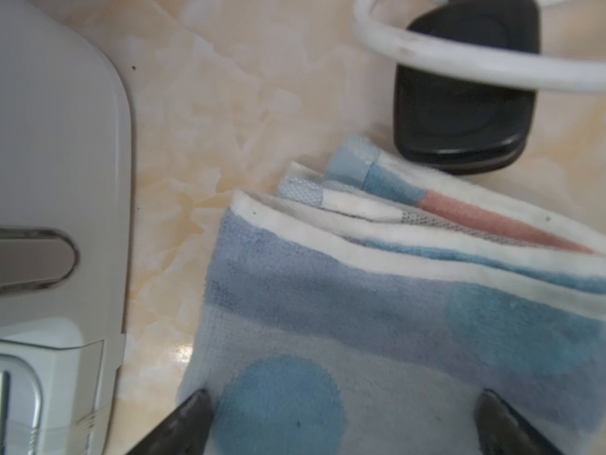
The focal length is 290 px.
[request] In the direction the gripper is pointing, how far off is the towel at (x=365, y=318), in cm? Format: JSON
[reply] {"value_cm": 1.6}
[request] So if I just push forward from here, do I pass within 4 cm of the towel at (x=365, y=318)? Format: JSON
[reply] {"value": true}
